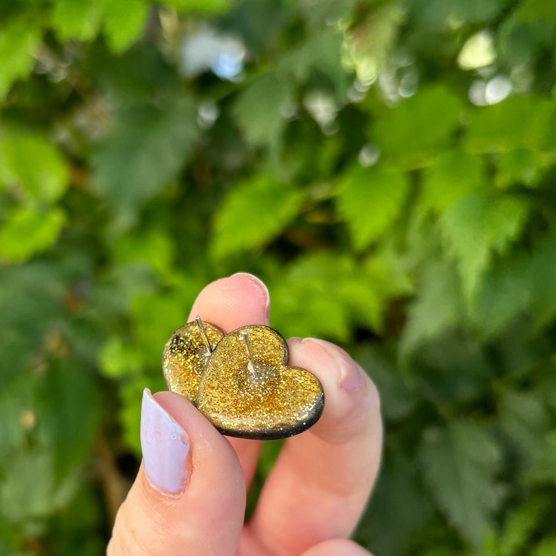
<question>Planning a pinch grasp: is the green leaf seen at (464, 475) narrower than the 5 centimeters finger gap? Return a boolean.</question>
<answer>True</answer>
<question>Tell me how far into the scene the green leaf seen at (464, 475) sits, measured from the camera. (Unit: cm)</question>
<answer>About 36.5 centimeters from the camera.</answer>
